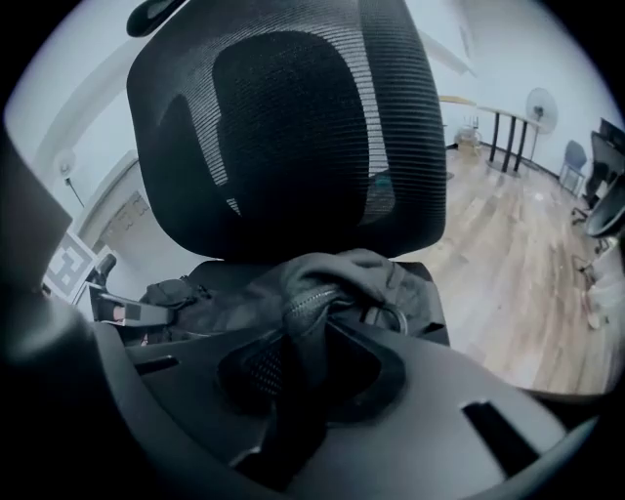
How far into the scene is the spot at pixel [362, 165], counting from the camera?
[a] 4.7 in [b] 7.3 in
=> a
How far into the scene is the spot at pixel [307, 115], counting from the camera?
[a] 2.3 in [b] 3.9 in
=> b
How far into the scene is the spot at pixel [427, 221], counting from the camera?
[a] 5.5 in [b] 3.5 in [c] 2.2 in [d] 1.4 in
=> a
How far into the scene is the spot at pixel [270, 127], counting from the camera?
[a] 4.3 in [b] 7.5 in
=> a
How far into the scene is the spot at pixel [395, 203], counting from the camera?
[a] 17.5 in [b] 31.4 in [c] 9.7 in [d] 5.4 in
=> d
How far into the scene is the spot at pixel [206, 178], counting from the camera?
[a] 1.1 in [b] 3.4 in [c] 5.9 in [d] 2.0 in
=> c
